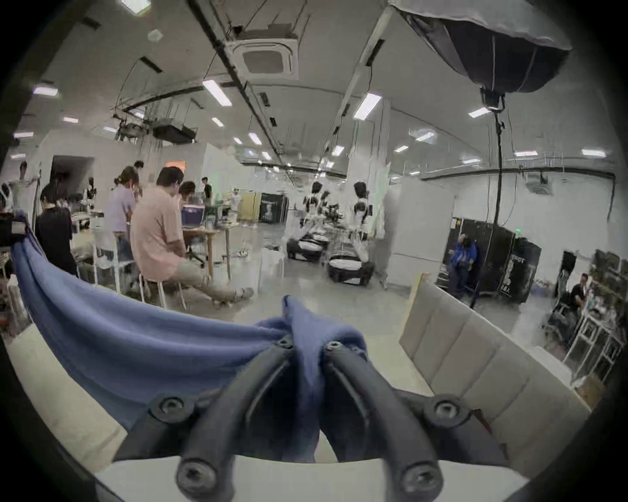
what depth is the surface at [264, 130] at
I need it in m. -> Looks like 5.58 metres.
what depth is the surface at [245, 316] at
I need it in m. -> Looks like 1.63 metres.
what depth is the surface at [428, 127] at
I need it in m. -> Looks like 4.94 metres.
